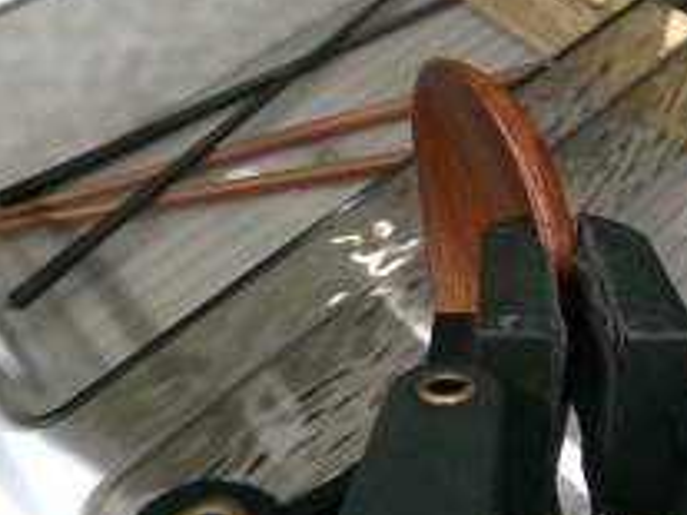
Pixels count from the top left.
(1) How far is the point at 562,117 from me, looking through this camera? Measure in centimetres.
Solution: 24.8 cm
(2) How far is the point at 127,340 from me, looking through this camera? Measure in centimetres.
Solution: 28.0 cm
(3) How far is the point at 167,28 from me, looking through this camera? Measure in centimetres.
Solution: 31.6 cm
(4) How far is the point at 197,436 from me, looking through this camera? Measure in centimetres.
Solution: 18.2 cm
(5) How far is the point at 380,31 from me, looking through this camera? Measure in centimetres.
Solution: 34.6 cm
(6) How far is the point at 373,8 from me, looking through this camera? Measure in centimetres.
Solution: 34.9 cm
